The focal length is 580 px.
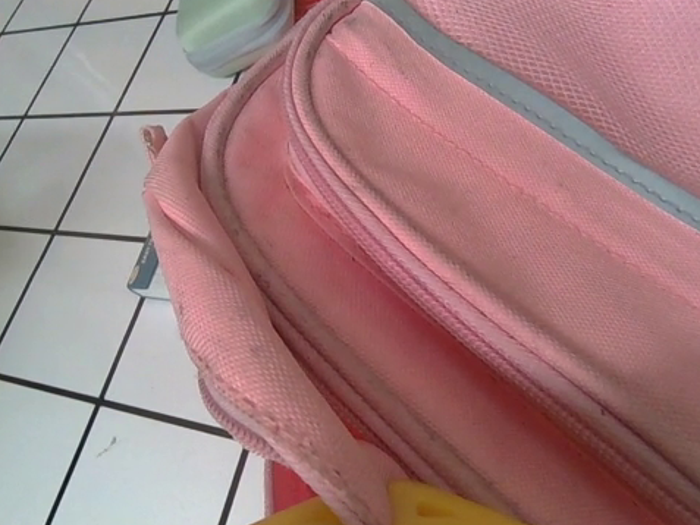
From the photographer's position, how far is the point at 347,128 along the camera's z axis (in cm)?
14.0

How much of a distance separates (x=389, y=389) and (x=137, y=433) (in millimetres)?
224

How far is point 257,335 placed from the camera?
9.0 centimetres

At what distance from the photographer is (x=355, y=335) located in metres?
0.120

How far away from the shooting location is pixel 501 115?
0.458 feet

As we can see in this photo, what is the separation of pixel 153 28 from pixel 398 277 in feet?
1.392

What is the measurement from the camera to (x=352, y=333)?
0.120 metres

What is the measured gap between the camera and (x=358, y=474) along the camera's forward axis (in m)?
0.077

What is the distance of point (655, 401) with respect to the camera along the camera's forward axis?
0.111m

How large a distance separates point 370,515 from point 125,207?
0.349 meters

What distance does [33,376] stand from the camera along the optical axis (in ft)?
1.121

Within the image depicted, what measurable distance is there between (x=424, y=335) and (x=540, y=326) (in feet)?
0.079

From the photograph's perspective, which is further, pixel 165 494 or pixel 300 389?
pixel 165 494

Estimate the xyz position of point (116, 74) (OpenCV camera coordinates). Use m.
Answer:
(-0.179, -0.144, 0.459)

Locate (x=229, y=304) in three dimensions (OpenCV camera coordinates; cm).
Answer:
(-2.0, 0.7, 9.5)

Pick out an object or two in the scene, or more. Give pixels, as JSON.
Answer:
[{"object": "pink backpack", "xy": [605, 192]}]

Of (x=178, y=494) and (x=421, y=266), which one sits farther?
(x=178, y=494)

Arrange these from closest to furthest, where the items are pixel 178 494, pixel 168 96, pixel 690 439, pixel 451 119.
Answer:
pixel 690 439 < pixel 451 119 < pixel 178 494 < pixel 168 96
